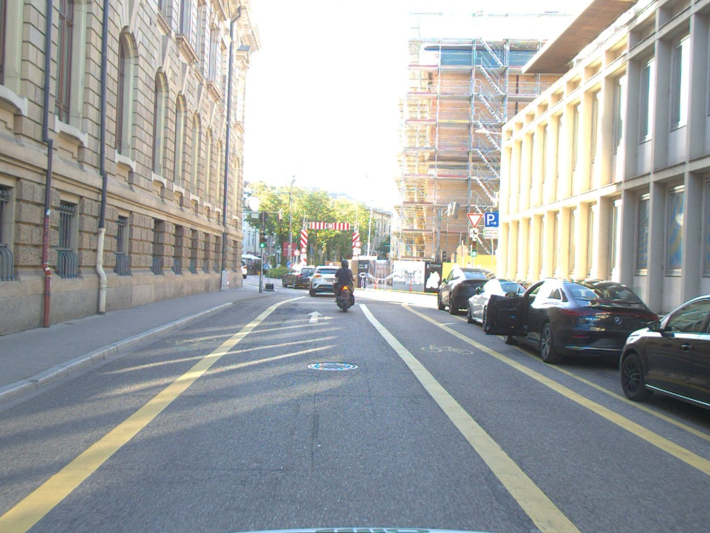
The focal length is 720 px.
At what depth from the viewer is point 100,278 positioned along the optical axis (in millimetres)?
17661

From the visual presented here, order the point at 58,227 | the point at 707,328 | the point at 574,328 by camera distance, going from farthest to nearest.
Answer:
the point at 58,227, the point at 574,328, the point at 707,328

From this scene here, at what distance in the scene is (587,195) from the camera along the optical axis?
2493cm

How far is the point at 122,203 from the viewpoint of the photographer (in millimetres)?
19603

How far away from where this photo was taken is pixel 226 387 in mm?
9017

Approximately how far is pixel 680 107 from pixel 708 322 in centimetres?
1332

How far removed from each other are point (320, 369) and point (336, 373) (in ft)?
1.80

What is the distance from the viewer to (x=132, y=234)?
2092 centimetres

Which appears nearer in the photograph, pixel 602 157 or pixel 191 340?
pixel 191 340

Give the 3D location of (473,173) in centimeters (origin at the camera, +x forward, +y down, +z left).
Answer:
(5677, -701, -931)

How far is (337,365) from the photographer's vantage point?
11196 millimetres

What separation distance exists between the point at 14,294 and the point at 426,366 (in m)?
7.41

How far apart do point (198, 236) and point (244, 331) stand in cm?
1576

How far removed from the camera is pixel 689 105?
17.9 metres

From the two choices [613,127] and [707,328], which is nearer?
[707,328]

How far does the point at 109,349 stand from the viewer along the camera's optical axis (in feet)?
39.4

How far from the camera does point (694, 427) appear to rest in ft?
25.6

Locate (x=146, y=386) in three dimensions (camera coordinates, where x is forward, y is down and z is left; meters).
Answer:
(9.13, 1.46, 2.68)

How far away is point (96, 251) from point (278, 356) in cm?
761

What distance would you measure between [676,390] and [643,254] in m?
13.6

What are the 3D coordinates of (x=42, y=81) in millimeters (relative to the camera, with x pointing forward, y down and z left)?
(14018, -3491, 6198)

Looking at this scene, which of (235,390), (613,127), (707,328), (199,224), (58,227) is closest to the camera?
(707,328)

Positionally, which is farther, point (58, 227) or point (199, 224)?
point (199, 224)
